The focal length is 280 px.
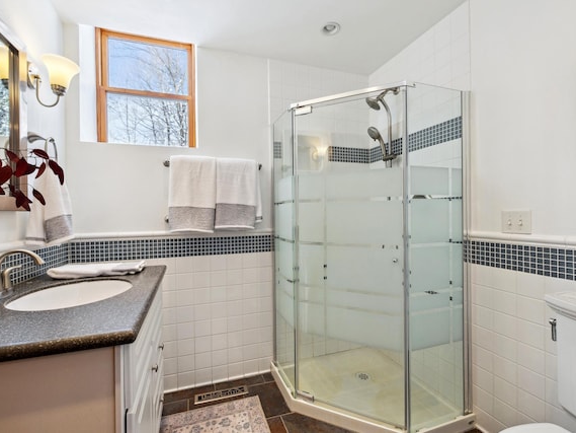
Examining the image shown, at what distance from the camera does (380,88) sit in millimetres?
1574

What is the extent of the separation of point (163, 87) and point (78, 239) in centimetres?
118

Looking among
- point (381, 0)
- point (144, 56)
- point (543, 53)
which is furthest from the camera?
point (144, 56)

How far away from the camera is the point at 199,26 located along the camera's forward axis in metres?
1.78

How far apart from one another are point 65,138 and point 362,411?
93.2 inches

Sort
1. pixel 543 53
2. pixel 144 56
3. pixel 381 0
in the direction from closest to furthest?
1. pixel 543 53
2. pixel 381 0
3. pixel 144 56

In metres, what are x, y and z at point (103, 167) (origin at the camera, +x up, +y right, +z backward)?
(0.31, -1.17, -1.78)

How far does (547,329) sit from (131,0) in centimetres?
266

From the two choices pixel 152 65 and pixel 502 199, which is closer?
pixel 502 199

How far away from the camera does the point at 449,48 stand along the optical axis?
171 cm

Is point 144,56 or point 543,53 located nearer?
point 543,53

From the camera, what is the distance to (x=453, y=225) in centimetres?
162

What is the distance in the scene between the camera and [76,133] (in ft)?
5.71

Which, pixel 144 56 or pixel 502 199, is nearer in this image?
pixel 502 199

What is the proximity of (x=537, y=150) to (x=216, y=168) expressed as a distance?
1.72m

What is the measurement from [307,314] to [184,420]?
918 mm

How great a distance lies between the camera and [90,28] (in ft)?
6.09

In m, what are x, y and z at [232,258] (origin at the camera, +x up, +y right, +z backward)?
(-0.30, -0.40, -2.03)

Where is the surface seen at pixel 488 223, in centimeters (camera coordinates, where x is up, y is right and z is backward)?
(-4, 107, -151)

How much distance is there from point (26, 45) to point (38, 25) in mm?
186

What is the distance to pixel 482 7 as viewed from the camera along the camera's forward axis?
152cm

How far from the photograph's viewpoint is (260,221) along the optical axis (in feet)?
6.73

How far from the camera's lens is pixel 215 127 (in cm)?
200
